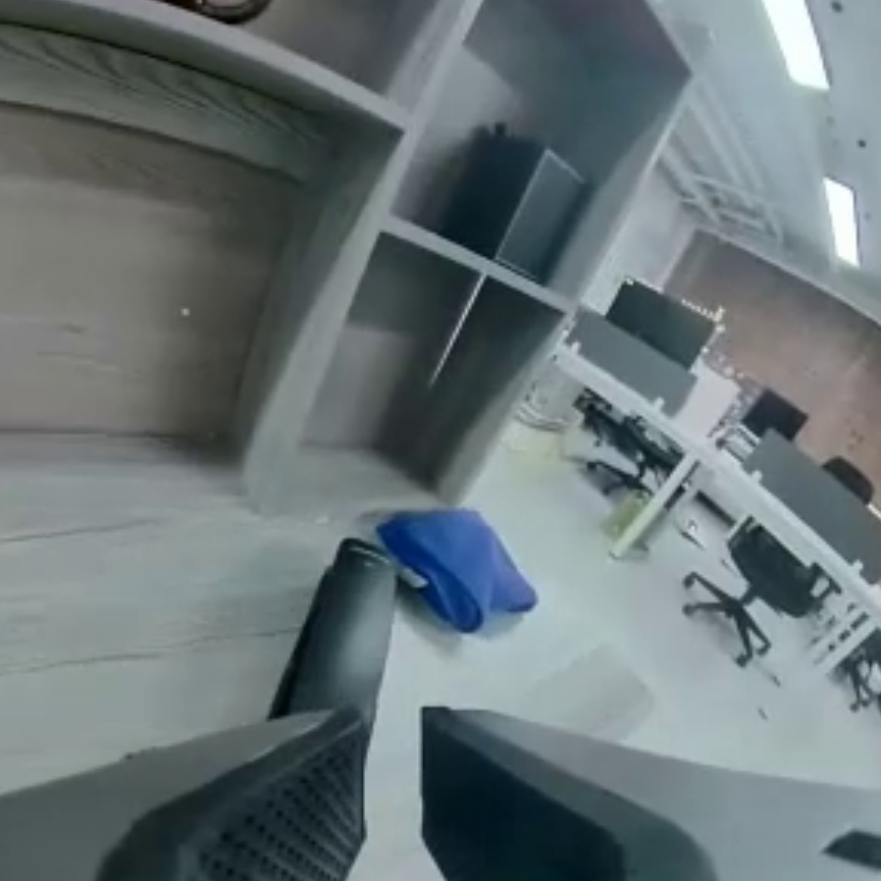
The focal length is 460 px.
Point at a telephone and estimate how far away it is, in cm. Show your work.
Location: (334, 628)
Opposite edges: (304, 625), (391, 644)
Size in pixels = sqrt((391 - 304)^2 + (644 - 625)^2) = 89 px
True size ≈ 5.8 cm
Depth = focal length * true size / size in pixels = 460 * 5.8 / 89 = 30.0 cm
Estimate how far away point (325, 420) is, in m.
0.553
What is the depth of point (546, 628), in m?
0.461
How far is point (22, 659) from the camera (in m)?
0.224
